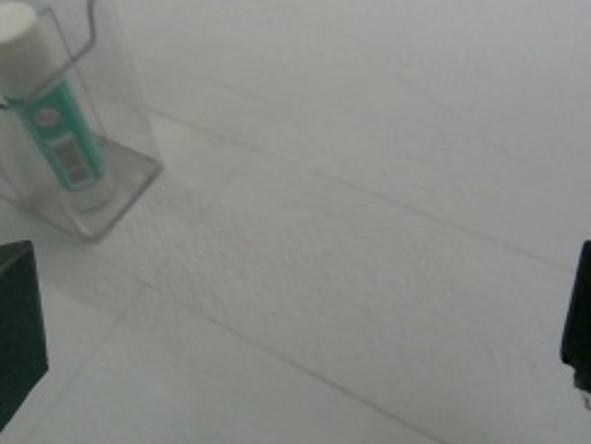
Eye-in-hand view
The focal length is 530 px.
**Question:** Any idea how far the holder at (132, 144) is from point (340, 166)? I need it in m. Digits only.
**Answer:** 0.103

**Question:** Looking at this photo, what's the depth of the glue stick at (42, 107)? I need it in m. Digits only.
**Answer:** 0.181

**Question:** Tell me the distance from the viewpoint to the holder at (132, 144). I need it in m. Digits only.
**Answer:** 0.239

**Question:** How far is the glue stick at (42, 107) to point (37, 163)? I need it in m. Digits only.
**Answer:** 0.027

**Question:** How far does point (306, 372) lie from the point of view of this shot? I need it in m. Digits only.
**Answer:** 0.206

